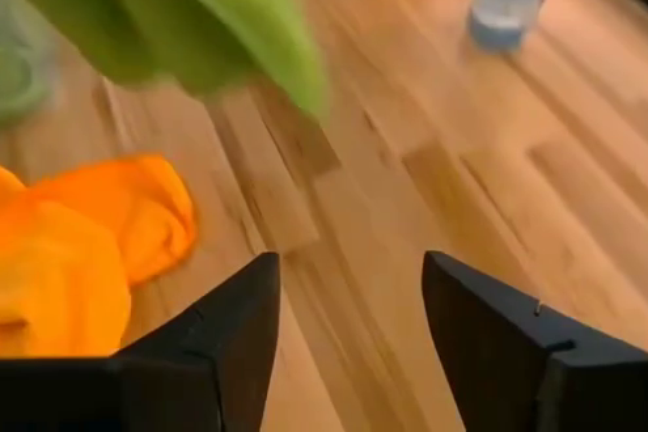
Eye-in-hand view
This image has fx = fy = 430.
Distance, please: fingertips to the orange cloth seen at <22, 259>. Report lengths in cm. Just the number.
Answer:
31.3
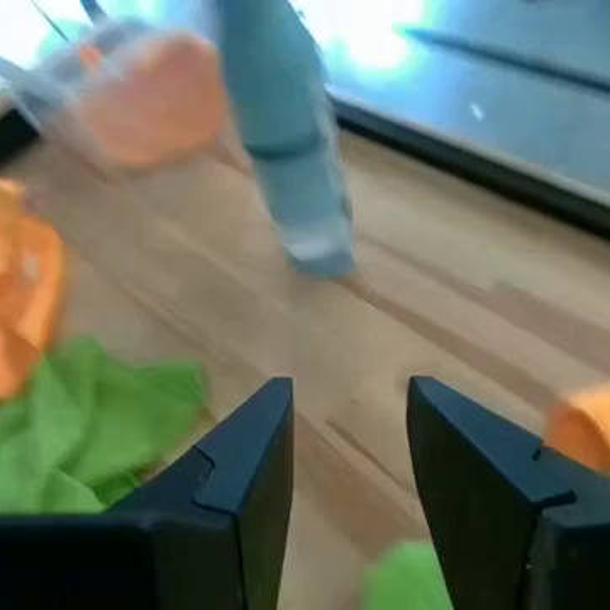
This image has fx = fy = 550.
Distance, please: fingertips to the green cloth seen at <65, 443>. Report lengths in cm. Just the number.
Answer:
30.1
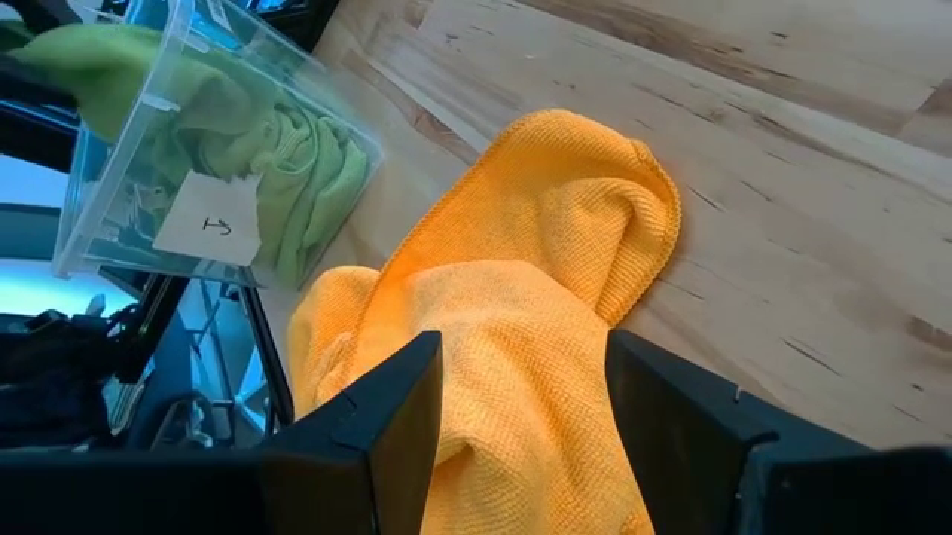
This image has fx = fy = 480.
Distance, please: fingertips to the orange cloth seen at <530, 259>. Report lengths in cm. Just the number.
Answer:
12.8
